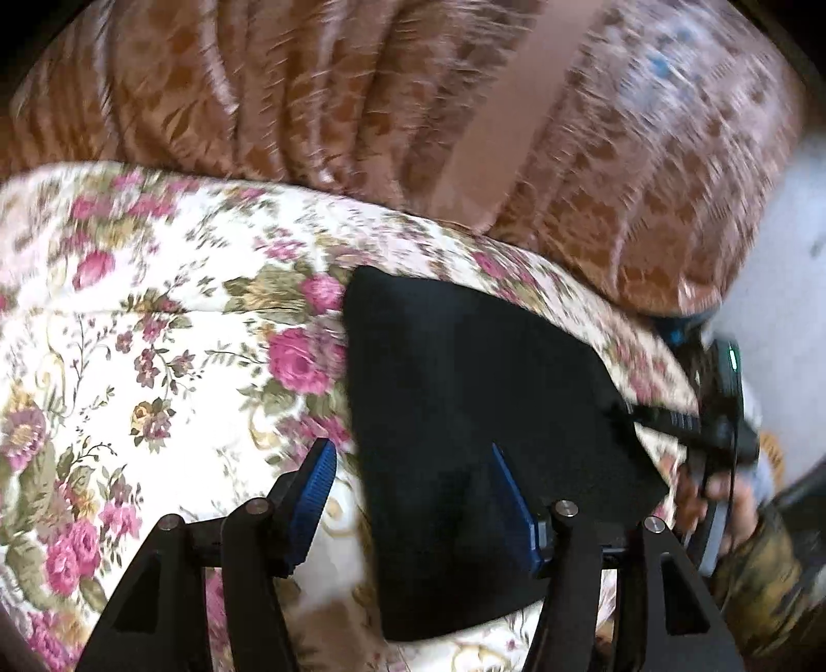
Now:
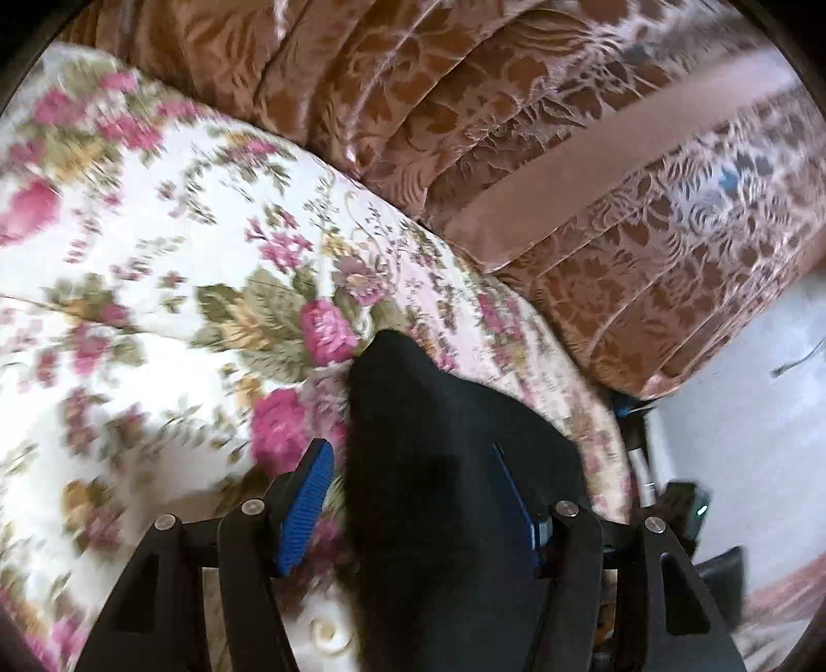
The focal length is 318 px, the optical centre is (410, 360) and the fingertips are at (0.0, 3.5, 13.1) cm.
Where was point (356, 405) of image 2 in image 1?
[352, 331]
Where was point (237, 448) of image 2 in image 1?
[258, 366]
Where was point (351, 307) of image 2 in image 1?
[344, 275]
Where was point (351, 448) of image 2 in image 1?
[350, 359]
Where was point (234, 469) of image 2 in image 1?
[256, 379]
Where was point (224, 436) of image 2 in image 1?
[248, 359]
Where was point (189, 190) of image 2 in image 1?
[205, 231]
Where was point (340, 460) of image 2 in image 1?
[342, 371]
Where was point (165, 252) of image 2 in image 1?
[198, 267]
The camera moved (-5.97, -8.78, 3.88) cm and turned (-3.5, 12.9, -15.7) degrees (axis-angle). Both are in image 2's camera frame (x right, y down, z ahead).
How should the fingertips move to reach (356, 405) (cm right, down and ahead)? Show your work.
Same point in image 1: (352, 331)
Lens distortion: small
With the camera's turn undone = (352, 331) rotated by (3.5, -12.9, 15.7) degrees = (287, 283)
Disparity in y = 283 − 405 = -122 px
Pixels from centre = 283 − 360 = -77 px
Depth = (focal length × move down − pixels from centre × move ahead) ÷ disparity = (318 × (-8.78) − (-77) × 3.88) ÷ (-122) = (-2792.04 − (-298.76)) ÷ (-122) = -2493.28 ÷ (-122) = 20.4 cm
Right of the camera = (x − centre x) × depth ÷ focal length = (356 − 410) × 20.4 ÷ 318 = -3.5 cm
Down from the camera = (y − centre y) × depth ÷ focal length = (405 − 360) × 20.4 ÷ 318 = 2.9 cm
From the fingertips = (right, down, depth) − fingertips = (-3.5, 2.9, 20.4) − (0.0, 3.5, 13.1) = (-3.5, -0.6, 7.3) cm
Between the fingers? no
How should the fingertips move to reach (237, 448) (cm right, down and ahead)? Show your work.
Same point in image 1: (258, 366)
Lens distortion: too large to triangulate
Estimated depth ≈ 14.0 cm
Right of the camera ≈ -8.8 cm
Down from the camera ≈ 4.5 cm
From the fingertips = (right, down, depth) − fingertips = (-8.8, 4.5, 14.0) − (0.0, 3.5, 13.1) = (-8.8, 1.0, 0.9) cm
Between the fingers? no
